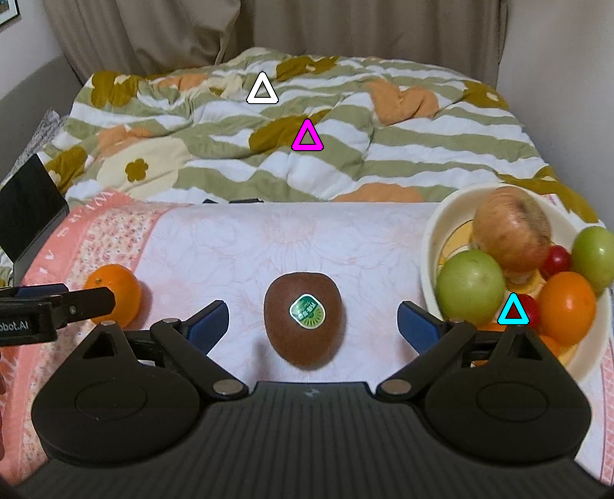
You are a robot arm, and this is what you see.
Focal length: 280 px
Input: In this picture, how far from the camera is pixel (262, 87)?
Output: About 34.0in.
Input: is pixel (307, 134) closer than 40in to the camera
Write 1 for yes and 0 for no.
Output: 1
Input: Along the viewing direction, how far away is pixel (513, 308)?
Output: About 6.5in.
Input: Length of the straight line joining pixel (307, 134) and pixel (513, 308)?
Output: About 20.0in.
